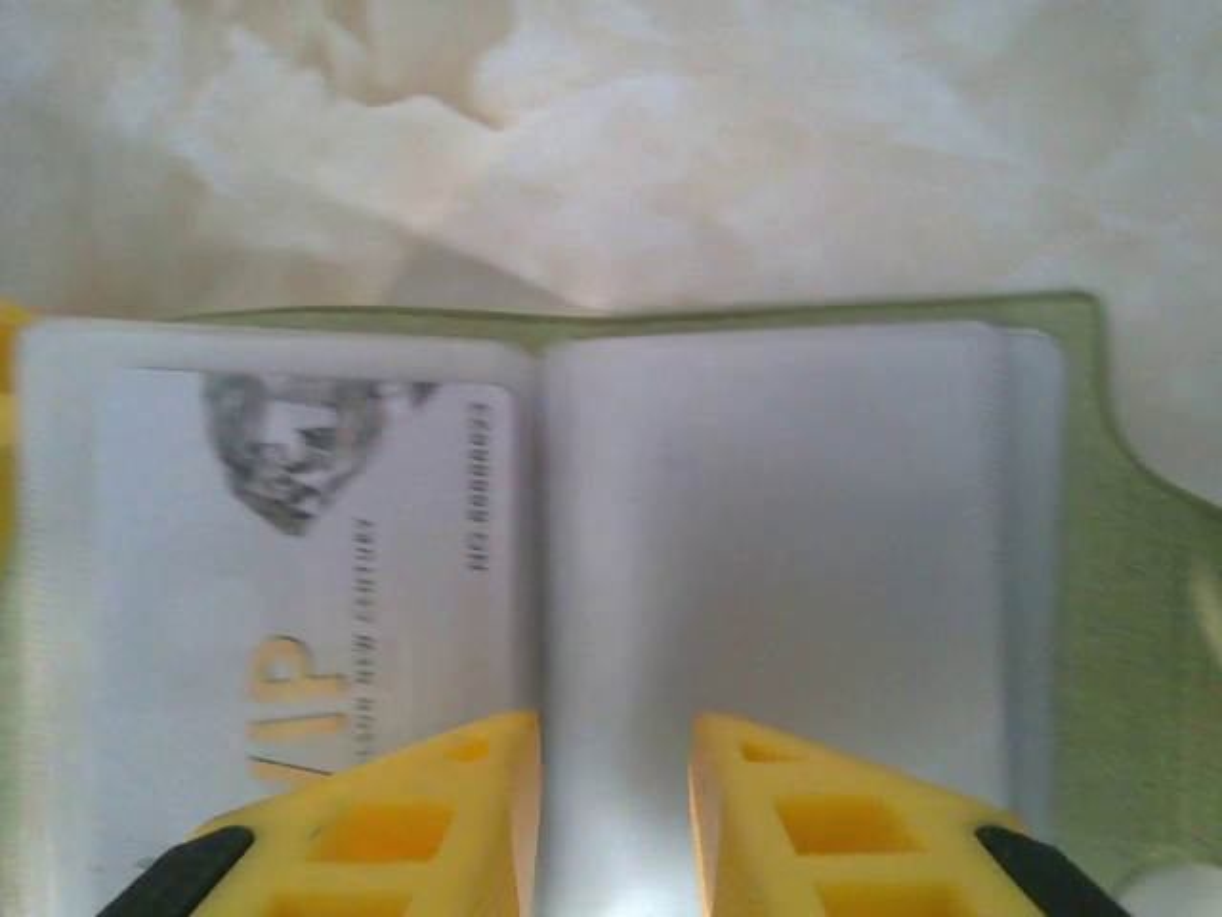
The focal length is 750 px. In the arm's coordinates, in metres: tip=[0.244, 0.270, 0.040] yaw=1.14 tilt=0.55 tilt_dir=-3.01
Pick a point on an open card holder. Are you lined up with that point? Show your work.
Open card holder: pixel (1070, 572)
Where the gripper would land: (659, 699)
Gap right in the image: about 0.058 m
Gap up in the image: about 0.020 m
Image right, in the arm's axes = (cos(yaw), sin(yaw)) = (cos(1.14), sin(1.14)) = (0.418, 0.909)
Image up, in the arm's axes = (-sin(yaw), cos(yaw)) = (-0.909, 0.418)
Move = gap right * image right + gap up * image up = 0.058 * (0.418, 0.909) + 0.020 * (-0.909, 0.418) = (0.006, 0.061) m
Goal = tip + move = (0.244, 0.270) + (0.006, 0.061) = (0.250, 0.331) m
Length of the move = sqrt(0.006^2 + 0.061^2) = 0.061 m
Lined up (within 0.02 m)? 0.061 >= 0.02, so no
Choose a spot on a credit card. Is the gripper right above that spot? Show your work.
Credit card: pixel (289, 554)
Where the gripper would land: (659, 699)
Gap right in the image: about -0.047 m
Gap up in the image: about 0.023 m
Image right, in the arm's axes = (cos(yaw), sin(yaw)) = (cos(1.14), sin(1.14)) = (0.418, 0.909)
Image up, in the arm's axes = (-sin(yaw), cos(yaw)) = (-0.909, 0.418)
Move = gap right * image right + gap up * image up = -0.047 * (0.418, 0.909) + 0.023 * (-0.909, 0.418) = (-0.041, -0.033) m
Goal = tip + move = (0.244, 0.270) + (-0.041, -0.033) = (0.203, 0.237) m
Length of the move = sqrt((-0.041)^2 + (-0.033)^2) = 0.053 m
Lined up (within 0.02 m)? 0.053 >= 0.02, so no
